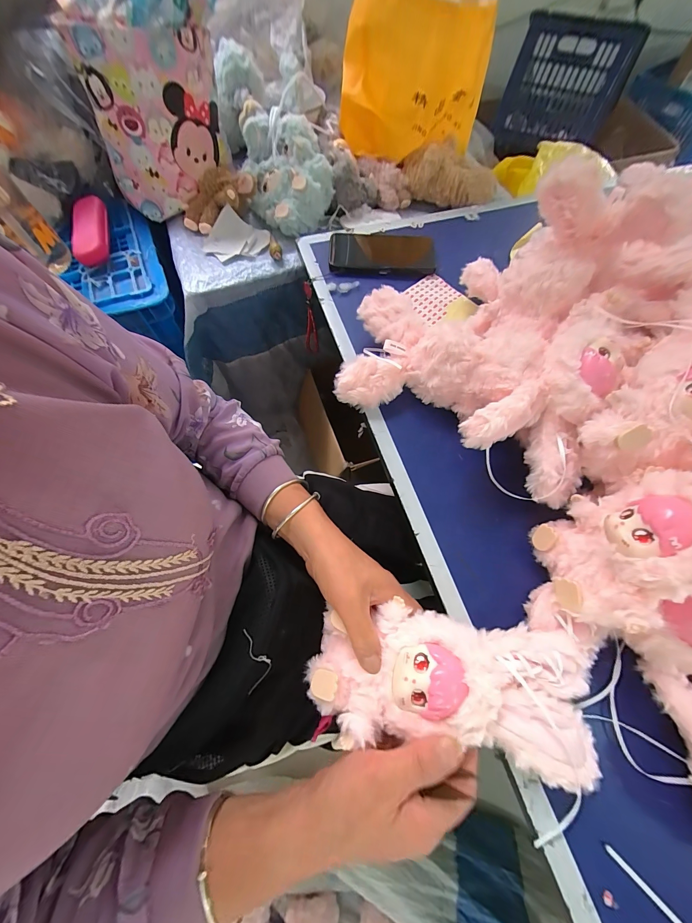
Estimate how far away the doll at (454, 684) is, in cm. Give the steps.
Edges: (306, 672), (589, 726)
Physical size ≈ 23.9 cm
Apparent size = √((589 - 306)² + (726 - 672)²) = 288 px
Focal length ≈ 310 px
Depth = focal length · physical size / apparent size = 310 · 23.9 / 288 = 25.7 cm
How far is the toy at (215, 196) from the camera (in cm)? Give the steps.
Edges: (239, 170), (195, 232)
Physical size ≈ 13.0 cm
Apparent size = √((239 - 195)² + (232 - 170)²) = 76 px
Depth = focal length · physical size / apparent size = 310 · 13.0 / 76 = 53.0 cm
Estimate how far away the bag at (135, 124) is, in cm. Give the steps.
Edges: (77, 3), (155, 221)
Physical size ≈ 35.4 cm
Apparent size = √((155 - 77)² + (221 - 3)²) = 232 px
Depth = focal length · physical size / apparent size = 310 · 35.4 / 232 = 47.3 cm
